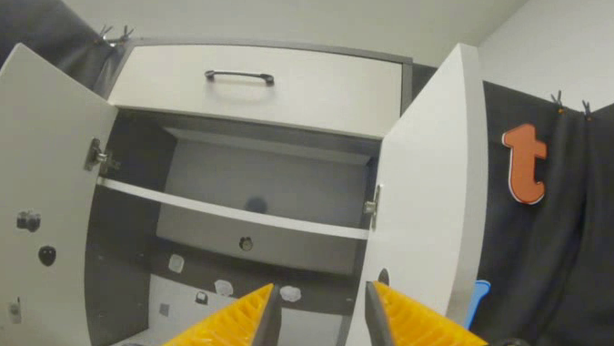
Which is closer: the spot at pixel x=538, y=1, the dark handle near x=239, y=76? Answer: the dark handle near x=239, y=76
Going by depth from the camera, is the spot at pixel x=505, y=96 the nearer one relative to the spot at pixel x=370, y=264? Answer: no
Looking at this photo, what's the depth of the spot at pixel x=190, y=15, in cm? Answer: approximately 168.0 cm
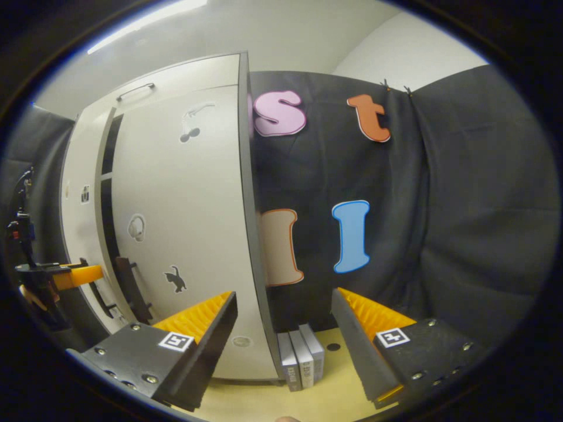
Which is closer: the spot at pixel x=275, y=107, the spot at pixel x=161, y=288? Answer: the spot at pixel x=161, y=288
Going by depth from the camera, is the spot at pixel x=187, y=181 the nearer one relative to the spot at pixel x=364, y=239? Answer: yes
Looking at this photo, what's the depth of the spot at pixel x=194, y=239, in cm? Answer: approximately 25.9 cm
